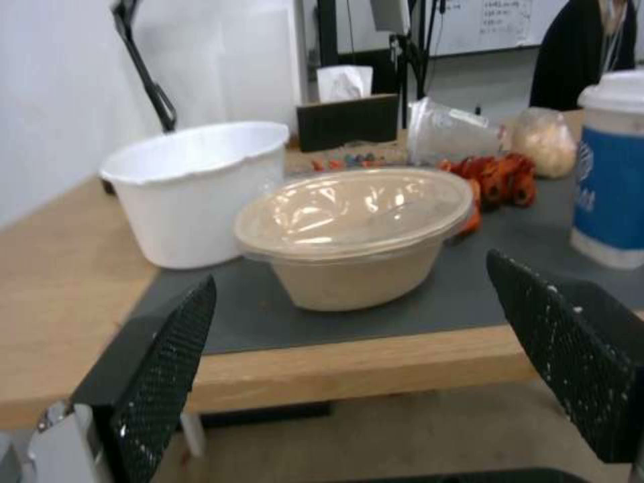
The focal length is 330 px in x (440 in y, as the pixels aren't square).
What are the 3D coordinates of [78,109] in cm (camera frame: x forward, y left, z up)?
(79.2, 59.4, 25.1)

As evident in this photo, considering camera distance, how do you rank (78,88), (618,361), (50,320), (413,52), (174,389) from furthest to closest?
1. (413,52)
2. (78,88)
3. (50,320)
4. (174,389)
5. (618,361)

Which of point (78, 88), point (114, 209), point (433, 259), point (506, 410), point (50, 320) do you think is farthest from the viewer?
point (506, 410)

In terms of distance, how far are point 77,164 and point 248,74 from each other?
1.592ft

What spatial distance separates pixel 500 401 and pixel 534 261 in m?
1.022

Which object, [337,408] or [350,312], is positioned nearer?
[350,312]

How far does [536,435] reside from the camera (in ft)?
3.461

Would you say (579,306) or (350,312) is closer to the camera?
(579,306)

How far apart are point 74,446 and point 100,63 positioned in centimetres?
91.7

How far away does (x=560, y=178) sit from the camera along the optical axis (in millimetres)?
478

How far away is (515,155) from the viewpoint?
425 mm

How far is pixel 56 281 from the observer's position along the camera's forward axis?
1.274 feet

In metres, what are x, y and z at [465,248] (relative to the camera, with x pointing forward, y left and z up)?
(0.347, -0.153, -0.003)

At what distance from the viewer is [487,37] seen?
94.15 inches

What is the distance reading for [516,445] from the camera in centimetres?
103.5

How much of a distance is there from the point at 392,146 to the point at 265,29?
0.345m

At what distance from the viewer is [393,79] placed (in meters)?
2.432

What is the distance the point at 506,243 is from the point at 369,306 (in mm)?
178

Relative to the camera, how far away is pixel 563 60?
161.8cm

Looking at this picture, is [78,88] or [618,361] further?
[78,88]

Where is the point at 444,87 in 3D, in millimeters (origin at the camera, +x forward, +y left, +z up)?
(2683, -1018, 977)

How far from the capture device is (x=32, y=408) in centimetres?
25.1

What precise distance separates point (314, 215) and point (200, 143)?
268 millimetres
